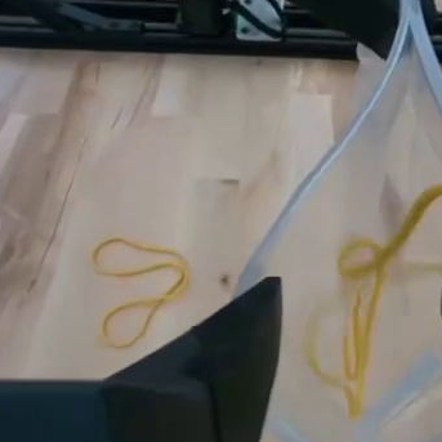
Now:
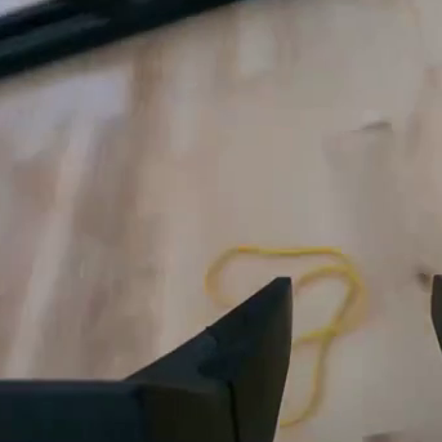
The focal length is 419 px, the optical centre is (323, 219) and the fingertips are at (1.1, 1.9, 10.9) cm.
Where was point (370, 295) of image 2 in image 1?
[191, 283]
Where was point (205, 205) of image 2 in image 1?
[103, 203]
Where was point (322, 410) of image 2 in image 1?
[144, 340]
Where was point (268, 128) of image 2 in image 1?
[161, 160]
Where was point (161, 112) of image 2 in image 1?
[86, 124]
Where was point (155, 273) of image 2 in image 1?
[55, 242]
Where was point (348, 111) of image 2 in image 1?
[217, 165]
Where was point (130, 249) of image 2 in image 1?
[40, 220]
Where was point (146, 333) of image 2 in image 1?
[43, 279]
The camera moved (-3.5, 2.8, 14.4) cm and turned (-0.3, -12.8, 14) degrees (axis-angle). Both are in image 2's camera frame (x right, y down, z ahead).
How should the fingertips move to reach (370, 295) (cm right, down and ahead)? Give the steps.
Same point in image 1: (191, 283)
Lens distortion: small
Corrected for the turn = (191, 283) rotated by (0.3, 12.8, -14) degrees = (306, 296)
Disparity in x = 306 - 370 = -64 px
Pixels from centre = 306 - 323 = -17 px
Depth = (focal length * move right - pixels from centre * move ahead) / disparity = (419 * (-3.5) - (-17) * 14.4) / (-64) = (-1466.5 - (-244.8)) / (-64) = -1221.7 / (-64) = 19.1 cm
Right of the camera = (x - centre x) * depth / focal length = (370 - 323) * 19.1 / 419 = 2.1 cm
Down from the camera = (y - centre y) * depth / focal length = (295 - 219) * 19.1 / 419 = 3.5 cm
From the fingertips = (right, down, depth) - fingertips = (2.1, 3.5, 19.1) - (1.1, 1.9, 10.9) = (1.0, 1.6, 8.2) cm
Between the fingers? no
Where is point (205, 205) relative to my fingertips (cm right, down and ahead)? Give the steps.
Same point in image 1: (103, 203)
Lens distortion: small
Corrected for the turn = (103, 203) rotated by (0.3, 12.8, -14) degrees = (213, 241)
Disparity in y = 241 - 205 = 36 px
Pixels from centre = 241 - 219 = 22 px
Depth = (focal length * move down - pixels from centre * move ahead) / disparity = (419 * 2.8 - 22 * 14.4) / 36 = (1173.2 - 316.8) / 36 = 856.4 / 36 = 23.8 cm
Right of the camera = (x - centre x) * depth / focal length = (205 - 323) * 23.8 / 419 = -6.7 cm
Down from the camera = (y - centre y) * depth / focal length = (205 - 219) * 23.8 / 419 = -0.8 cm
From the fingertips = (right, down, depth) - fingertips = (-6.7, -0.8, 23.8) - (1.1, 1.9, 10.9) = (-7.8, -2.7, 12.9) cm
Between the fingers? no
